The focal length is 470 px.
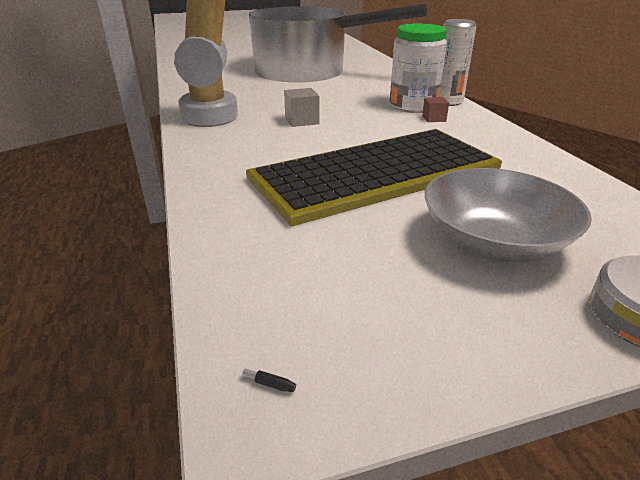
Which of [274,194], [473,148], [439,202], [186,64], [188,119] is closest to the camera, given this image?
[439,202]

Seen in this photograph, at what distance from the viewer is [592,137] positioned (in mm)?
3238

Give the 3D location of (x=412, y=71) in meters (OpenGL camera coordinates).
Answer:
(0.149, 0.272, -0.752)

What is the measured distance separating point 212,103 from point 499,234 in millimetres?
478

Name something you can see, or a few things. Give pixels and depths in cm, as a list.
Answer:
- can (457, 59): 77.7 cm
- keyboard (363, 174): 55.7 cm

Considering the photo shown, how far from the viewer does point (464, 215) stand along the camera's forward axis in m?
0.498

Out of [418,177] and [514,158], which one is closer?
[418,177]

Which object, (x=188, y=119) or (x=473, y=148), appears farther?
(x=188, y=119)

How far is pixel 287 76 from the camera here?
94.5 cm

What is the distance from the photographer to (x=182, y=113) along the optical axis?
29.08 inches

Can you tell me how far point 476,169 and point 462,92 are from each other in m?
0.365

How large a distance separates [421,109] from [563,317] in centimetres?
49.5

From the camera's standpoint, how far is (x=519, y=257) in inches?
15.85

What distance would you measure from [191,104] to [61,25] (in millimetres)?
2902

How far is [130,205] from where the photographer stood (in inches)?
96.31

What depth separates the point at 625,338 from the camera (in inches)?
13.82

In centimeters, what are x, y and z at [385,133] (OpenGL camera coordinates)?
(10.0, 16.3, -71.4)

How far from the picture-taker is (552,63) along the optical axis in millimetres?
3400
